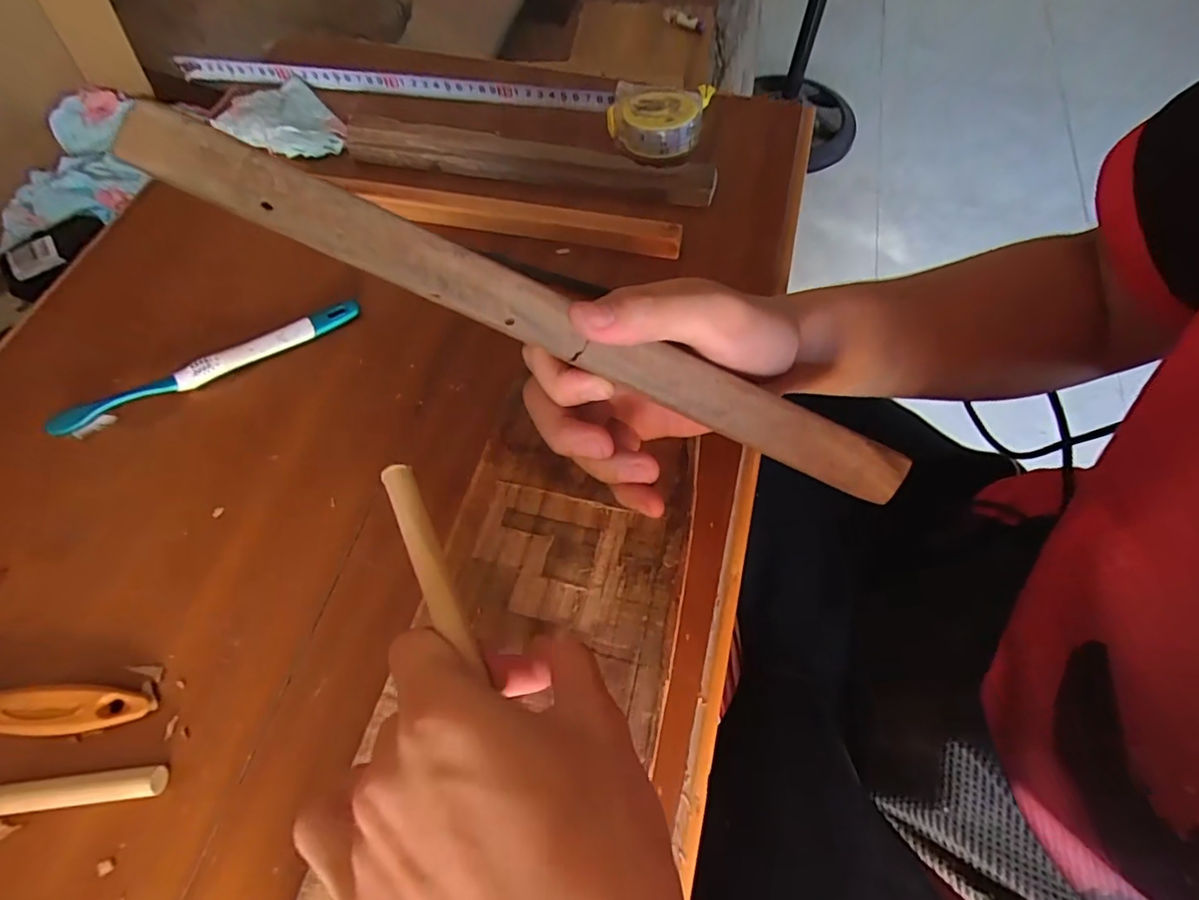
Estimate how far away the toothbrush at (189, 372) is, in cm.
34.8
